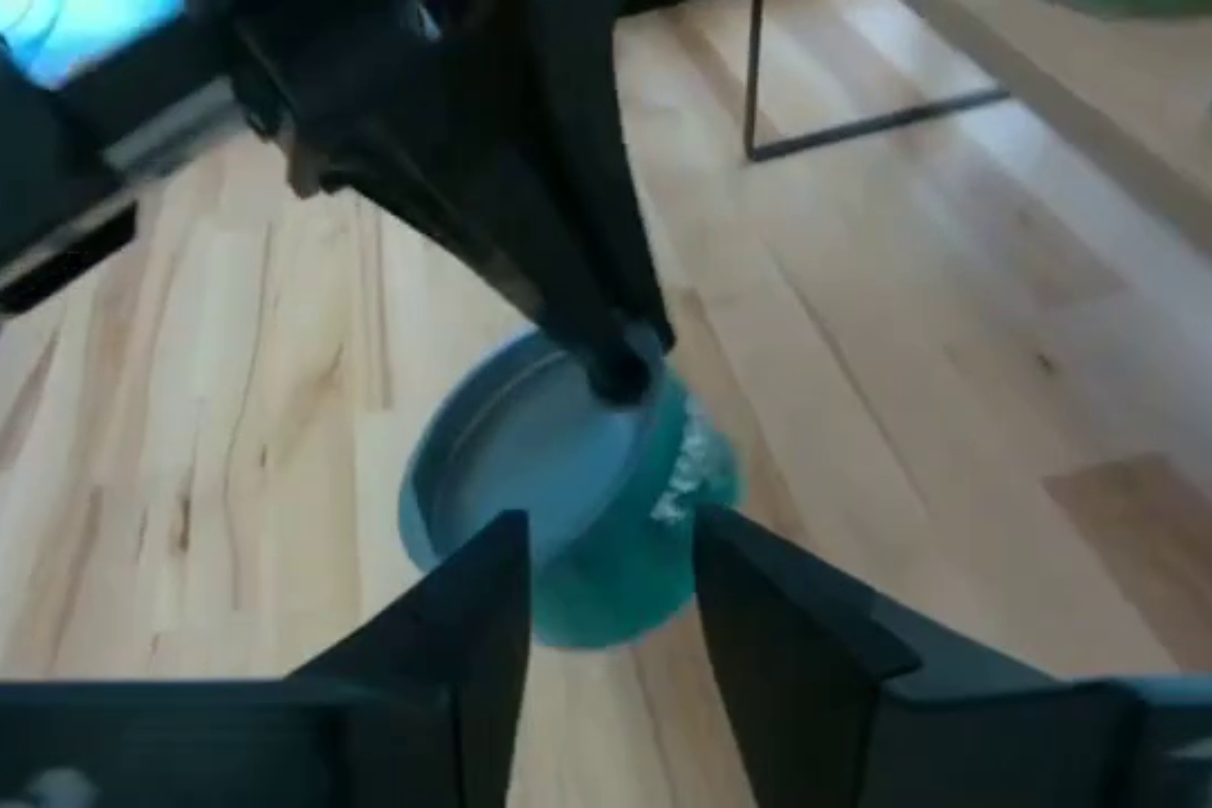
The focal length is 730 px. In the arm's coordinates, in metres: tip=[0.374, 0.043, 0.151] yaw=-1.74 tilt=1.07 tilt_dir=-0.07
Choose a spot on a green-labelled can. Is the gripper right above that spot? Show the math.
Green-labelled can: pixel (546, 452)
Spot straight below the gripper: (666, 801)
Gap right in the picture ≈ -0.017 m
Gap up in the picture ≈ 0.050 m
Picture right, in the arm's axes = (cos(yaw), sin(yaw)) = (cos(-1.74), sin(-1.74)) = (-0.168, -0.986)
Picture up, in the arm's axes = (-sin(yaw), cos(yaw)) = (0.986, -0.168)
Move = gap right * picture right + gap up * picture up = -0.017 * (-0.168, -0.986) + 0.050 * (0.986, -0.168) = (0.052, 0.008) m
Goal = tip + move = (0.374, 0.043) + (0.052, 0.008) = (0.426, 0.051) m
Length of the move = sqrt(0.052^2 + 0.008^2) = 0.053 m
Lined up (within 0.02 m)? 0.053 >= 0.02, so no
